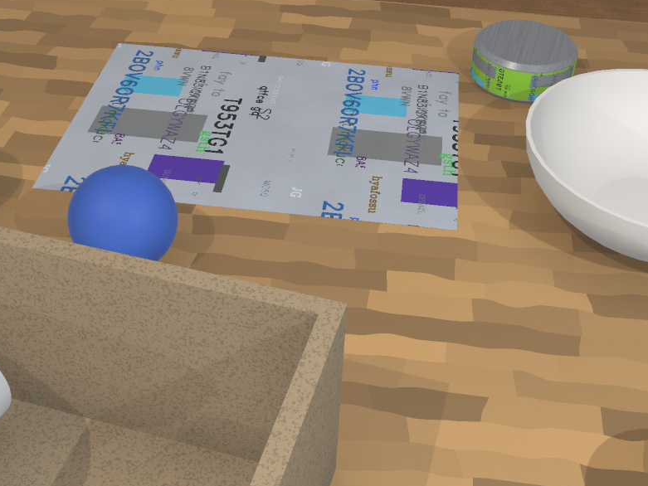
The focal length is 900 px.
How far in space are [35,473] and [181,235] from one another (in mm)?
196

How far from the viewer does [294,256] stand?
1.913ft

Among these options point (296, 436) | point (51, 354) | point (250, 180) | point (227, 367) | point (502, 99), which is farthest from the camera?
point (502, 99)

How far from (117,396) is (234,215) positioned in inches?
7.46

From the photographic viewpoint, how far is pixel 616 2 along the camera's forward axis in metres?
2.379

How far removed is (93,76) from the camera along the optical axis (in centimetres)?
74.3

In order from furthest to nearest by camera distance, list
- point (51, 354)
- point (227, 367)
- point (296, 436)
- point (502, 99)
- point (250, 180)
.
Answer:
point (502, 99) → point (250, 180) → point (51, 354) → point (227, 367) → point (296, 436)

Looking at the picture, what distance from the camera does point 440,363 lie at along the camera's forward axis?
518 millimetres

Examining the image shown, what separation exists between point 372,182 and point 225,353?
10.43 inches

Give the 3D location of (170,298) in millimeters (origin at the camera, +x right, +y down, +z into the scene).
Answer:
(-68, 25, 397)

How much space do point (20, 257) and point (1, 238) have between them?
0.48 inches

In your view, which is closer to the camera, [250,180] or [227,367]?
[227,367]

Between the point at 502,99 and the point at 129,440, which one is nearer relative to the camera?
the point at 129,440

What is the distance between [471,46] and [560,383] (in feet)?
1.272

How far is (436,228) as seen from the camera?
0.609 metres

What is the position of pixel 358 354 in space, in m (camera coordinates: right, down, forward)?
(0.020, 0.065, 0.521)

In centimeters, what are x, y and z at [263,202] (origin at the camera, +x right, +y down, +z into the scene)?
(-4.2, -2.8, 62.4)

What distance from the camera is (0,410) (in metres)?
0.447

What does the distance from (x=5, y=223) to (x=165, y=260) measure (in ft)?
0.380

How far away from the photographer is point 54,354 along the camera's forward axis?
0.448 meters

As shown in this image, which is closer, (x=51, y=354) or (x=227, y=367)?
(x=227, y=367)

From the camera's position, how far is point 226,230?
1.969 ft

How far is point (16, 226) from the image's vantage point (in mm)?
596
